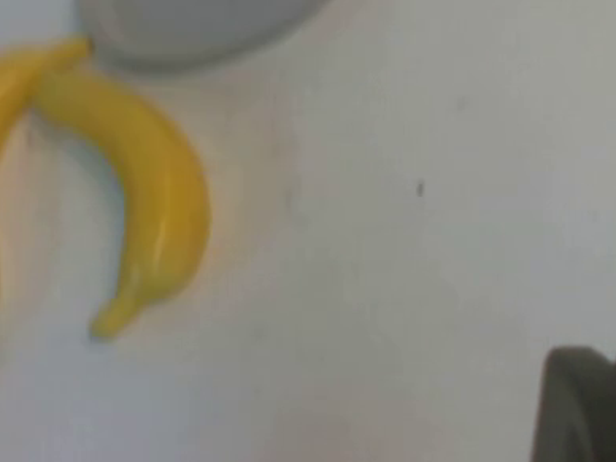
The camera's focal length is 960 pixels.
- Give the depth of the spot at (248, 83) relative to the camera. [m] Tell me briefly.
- Relative to the camera, the spot at (248, 83) sits at a depth of 0.496 meters.
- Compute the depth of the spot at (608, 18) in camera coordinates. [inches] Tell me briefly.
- In this image, the depth of the spot at (608, 18) is roughly 16.8 inches.
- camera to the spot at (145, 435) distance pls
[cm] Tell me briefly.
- Relative to the camera, the spot at (145, 435) sits at a depth of 40.8 centimeters.
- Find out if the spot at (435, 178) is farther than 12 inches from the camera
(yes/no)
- Yes.
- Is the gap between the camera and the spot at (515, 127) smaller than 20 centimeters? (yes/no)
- No.
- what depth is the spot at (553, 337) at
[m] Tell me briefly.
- The camera is separated from the spot at (553, 337) by 0.361 meters.
